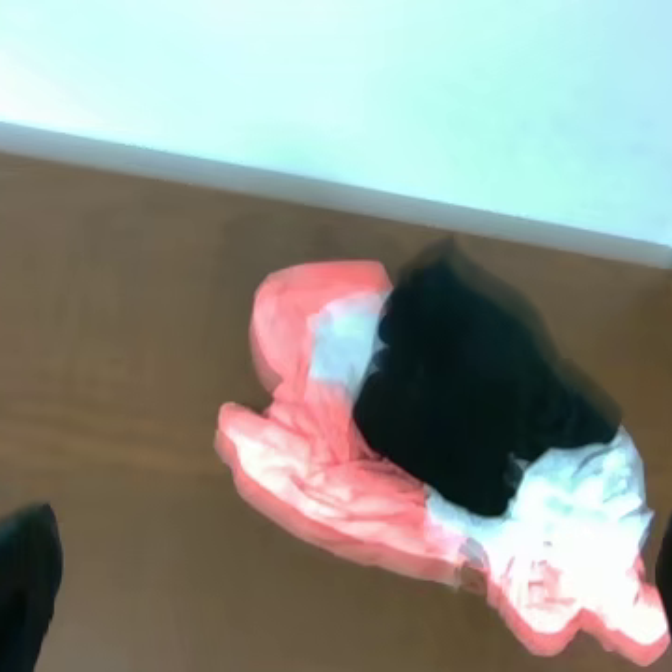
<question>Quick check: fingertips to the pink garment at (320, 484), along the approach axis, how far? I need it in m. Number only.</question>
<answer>0.317</answer>
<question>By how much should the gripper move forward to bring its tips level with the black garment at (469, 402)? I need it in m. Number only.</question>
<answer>0.346</answer>
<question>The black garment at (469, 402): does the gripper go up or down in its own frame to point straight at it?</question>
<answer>down</answer>
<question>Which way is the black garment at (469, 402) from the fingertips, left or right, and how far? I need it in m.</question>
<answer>right 0.086</answer>
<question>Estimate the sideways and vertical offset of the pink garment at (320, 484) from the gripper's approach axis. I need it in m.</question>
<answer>left 0.033, down 0.239</answer>
